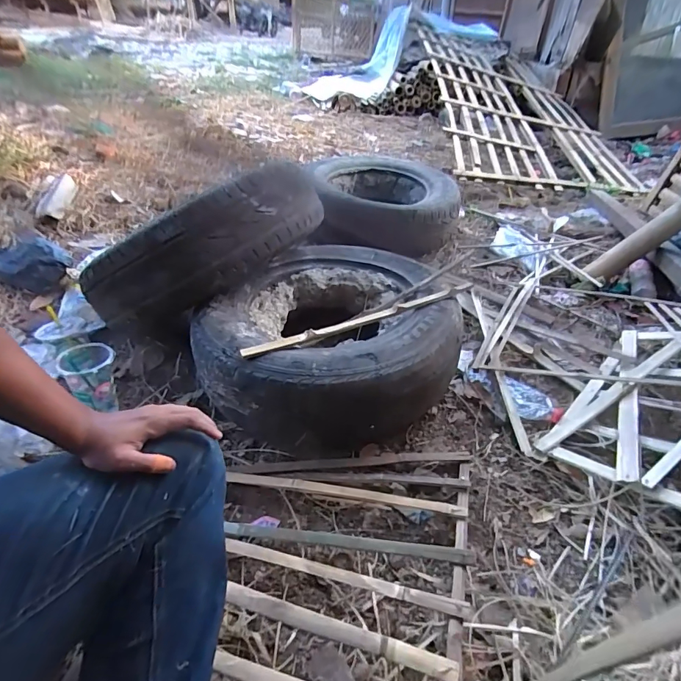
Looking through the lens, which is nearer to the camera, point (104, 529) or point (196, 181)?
point (104, 529)

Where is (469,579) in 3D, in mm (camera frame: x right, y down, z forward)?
(197, 359, 648)

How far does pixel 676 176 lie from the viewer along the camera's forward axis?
1822 mm

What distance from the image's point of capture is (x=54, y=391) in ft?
1.52

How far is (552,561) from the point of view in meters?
0.68

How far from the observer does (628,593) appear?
63.3cm

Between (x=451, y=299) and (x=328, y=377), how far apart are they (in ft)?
1.20

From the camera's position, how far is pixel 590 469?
0.76 meters

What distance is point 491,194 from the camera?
2.35 m

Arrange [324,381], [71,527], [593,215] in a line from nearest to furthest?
1. [71,527]
2. [324,381]
3. [593,215]

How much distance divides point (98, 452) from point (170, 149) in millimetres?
2026

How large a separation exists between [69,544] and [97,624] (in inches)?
3.36

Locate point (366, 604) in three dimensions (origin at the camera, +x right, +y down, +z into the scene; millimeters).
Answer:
(39, 378, 624)

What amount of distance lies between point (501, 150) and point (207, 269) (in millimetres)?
2202

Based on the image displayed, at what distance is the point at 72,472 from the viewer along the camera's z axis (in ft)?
1.57

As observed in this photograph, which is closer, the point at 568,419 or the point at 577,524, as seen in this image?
the point at 577,524

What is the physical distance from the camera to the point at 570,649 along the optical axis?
56.0 centimetres

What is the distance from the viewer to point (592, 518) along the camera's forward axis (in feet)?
2.39

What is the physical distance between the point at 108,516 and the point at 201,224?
0.58m

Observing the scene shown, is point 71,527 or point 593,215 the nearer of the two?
point 71,527

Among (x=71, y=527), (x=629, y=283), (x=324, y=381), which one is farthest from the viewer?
(x=629, y=283)

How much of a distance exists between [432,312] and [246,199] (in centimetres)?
45.6

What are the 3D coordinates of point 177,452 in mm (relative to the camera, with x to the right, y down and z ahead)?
(-189, 129, 507)
